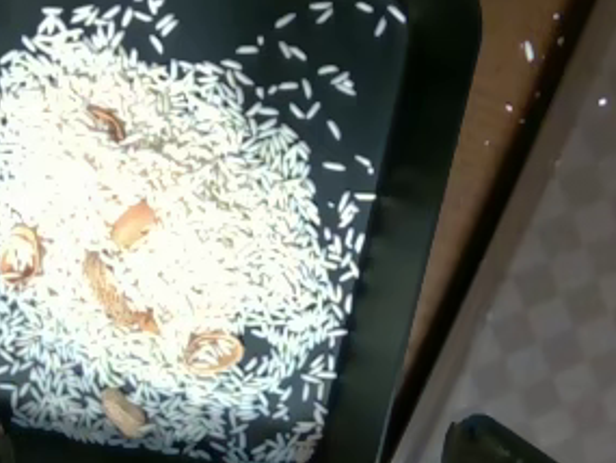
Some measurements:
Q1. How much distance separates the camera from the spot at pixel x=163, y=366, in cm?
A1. Close to 23.6 centimeters.

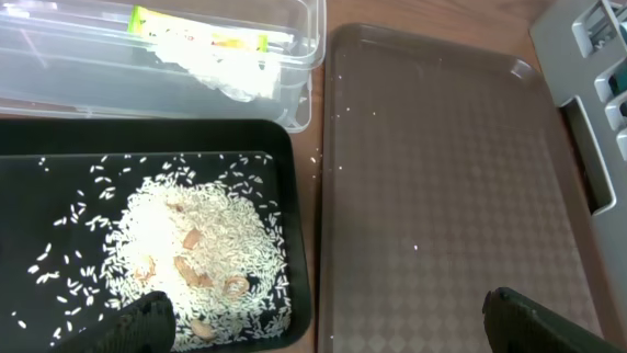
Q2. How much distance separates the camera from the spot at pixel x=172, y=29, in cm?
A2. Close to 36.2 centimeters.

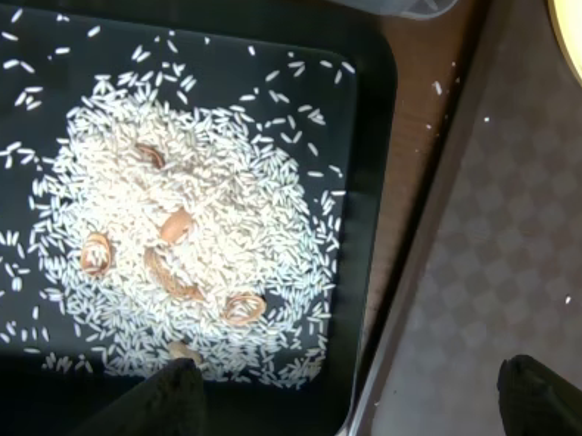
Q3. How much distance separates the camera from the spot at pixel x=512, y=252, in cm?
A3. Close to 23.3 centimeters.

